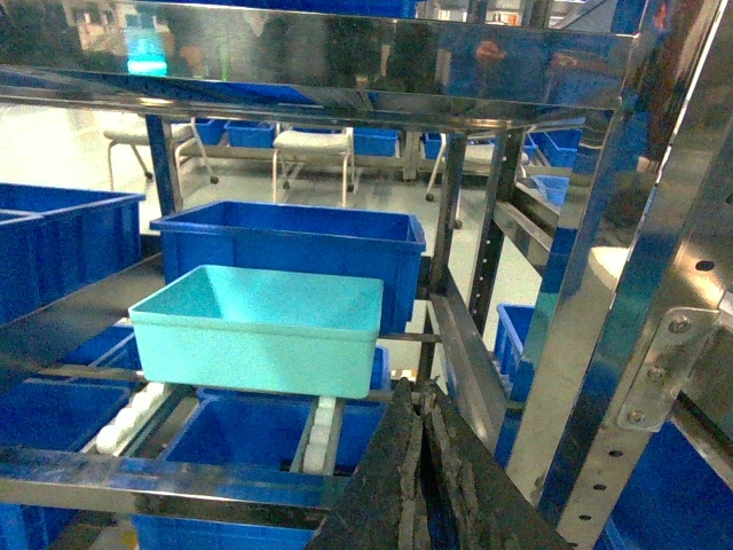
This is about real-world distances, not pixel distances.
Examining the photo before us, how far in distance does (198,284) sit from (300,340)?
0.295 m

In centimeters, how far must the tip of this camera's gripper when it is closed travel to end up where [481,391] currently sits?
52.8

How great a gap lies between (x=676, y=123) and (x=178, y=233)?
2.498 feet

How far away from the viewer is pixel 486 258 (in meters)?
1.117

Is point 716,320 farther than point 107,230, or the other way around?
point 107,230

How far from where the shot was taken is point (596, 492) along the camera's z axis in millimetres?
450

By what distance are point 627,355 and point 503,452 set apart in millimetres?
151

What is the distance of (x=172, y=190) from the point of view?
109.8 cm

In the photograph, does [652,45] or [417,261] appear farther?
[417,261]

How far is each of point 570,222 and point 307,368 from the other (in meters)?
0.408

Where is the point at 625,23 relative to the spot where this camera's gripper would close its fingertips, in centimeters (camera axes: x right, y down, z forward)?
(12.1, -15.9, 13.8)

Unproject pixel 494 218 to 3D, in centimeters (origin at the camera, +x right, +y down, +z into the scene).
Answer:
(26.2, -14.6, 102.4)

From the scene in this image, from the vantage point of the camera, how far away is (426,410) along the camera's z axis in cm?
8.5

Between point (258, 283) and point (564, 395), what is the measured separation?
1.949ft

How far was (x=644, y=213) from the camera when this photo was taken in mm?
277

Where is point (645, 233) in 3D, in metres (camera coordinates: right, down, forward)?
(0.168, -0.032, 0.287)

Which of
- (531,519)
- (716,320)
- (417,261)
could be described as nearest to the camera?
(531,519)

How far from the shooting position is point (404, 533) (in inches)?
2.38

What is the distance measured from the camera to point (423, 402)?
0.286 feet

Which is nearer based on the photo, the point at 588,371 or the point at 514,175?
the point at 588,371

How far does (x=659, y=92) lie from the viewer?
24.2cm

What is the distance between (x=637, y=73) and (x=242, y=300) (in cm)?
71.6

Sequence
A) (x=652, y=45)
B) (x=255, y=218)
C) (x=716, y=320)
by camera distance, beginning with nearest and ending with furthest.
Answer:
(x=652, y=45) < (x=716, y=320) < (x=255, y=218)

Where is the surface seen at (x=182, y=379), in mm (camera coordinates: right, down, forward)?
(-261, 130, 620)

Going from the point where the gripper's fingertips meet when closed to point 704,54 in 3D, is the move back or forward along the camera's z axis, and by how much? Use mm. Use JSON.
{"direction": "forward", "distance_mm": 130}

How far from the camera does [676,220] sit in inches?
11.21

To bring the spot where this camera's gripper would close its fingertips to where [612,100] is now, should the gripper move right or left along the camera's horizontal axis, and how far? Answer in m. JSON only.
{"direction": "right", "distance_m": 0.116}
